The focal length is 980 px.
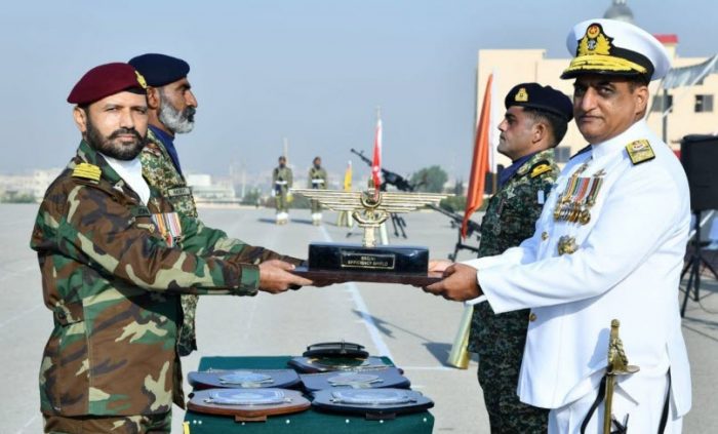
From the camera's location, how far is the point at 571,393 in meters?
2.92

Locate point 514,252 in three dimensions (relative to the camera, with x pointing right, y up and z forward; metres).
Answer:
(0.56, -0.13, 3.54)

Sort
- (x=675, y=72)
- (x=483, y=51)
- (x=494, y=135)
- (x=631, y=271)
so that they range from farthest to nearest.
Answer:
(x=483, y=51), (x=675, y=72), (x=494, y=135), (x=631, y=271)

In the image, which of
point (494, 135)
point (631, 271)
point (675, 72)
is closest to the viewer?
point (631, 271)

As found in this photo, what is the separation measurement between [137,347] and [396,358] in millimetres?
5260

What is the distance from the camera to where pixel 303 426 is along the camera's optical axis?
343cm

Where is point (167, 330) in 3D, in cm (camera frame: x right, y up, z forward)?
(-63, -38, 324)

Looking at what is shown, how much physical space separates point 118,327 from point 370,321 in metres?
7.14

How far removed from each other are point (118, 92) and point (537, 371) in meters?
1.59

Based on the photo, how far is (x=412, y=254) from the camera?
139 inches

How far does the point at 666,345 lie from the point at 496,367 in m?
1.43

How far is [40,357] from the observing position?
8.01 m

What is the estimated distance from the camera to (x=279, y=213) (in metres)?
25.4

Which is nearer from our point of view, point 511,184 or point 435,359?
point 511,184

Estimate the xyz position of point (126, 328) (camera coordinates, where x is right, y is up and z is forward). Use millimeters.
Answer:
(-734, -353, 3105)

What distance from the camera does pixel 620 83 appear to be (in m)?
2.96

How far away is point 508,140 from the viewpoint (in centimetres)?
460

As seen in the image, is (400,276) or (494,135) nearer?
(400,276)

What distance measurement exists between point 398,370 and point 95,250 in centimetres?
163

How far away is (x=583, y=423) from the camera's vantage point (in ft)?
9.47

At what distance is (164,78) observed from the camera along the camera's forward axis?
493 cm

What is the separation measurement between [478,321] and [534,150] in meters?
0.83

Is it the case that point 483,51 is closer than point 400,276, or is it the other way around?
point 400,276
